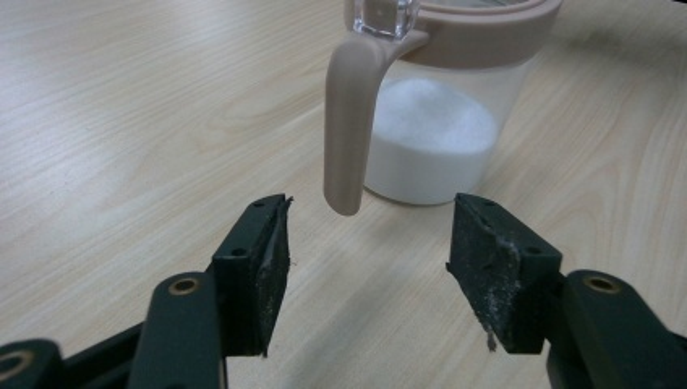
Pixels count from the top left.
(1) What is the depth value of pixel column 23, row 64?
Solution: The camera is 25.9 cm from pixel column 23, row 64.
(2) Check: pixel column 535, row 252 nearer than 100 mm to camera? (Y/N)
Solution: Y
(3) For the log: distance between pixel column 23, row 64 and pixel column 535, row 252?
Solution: Approximately 35.1 cm.
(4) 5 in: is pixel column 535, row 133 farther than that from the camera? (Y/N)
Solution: Y
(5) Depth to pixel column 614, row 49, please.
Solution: Roughly 29.6 cm.
